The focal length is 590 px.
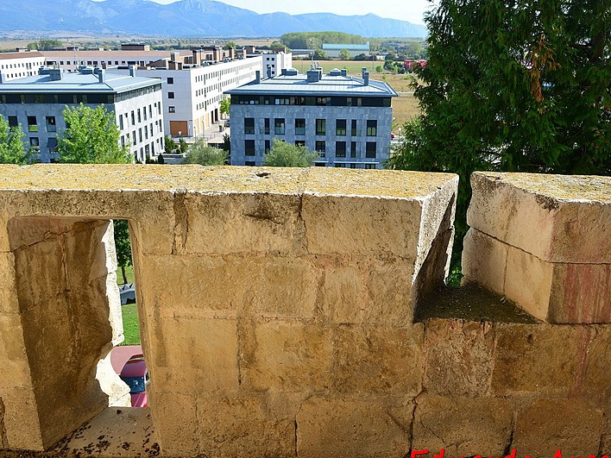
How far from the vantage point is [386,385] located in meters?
2.93

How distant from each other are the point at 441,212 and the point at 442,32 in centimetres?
835

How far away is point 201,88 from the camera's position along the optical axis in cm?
7860

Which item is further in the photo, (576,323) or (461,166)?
(461,166)

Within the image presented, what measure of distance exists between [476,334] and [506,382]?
30 centimetres

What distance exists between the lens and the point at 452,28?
33.5 ft

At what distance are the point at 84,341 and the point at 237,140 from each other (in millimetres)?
50969

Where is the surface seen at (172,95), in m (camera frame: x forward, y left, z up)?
(74.55, 16.69, 16.74)

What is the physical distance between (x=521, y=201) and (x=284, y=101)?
49579 millimetres

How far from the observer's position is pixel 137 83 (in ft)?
182

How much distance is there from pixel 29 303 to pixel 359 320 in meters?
1.64

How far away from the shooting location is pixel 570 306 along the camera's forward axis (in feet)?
9.16

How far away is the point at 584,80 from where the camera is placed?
9678 millimetres

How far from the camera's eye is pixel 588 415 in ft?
9.67

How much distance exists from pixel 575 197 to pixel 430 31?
862cm

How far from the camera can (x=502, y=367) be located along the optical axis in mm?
2898

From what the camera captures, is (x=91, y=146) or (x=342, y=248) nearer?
(x=342, y=248)

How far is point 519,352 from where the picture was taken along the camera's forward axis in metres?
2.88

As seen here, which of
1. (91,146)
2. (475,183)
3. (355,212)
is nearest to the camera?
(355,212)

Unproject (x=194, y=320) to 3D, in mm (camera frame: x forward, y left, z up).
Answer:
(2862, 533, -440)

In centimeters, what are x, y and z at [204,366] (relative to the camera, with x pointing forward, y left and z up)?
(293, 49, -68)

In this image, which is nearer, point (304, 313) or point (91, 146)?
point (304, 313)

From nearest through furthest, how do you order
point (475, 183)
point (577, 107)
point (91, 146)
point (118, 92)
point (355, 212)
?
point (355, 212)
point (475, 183)
point (577, 107)
point (91, 146)
point (118, 92)
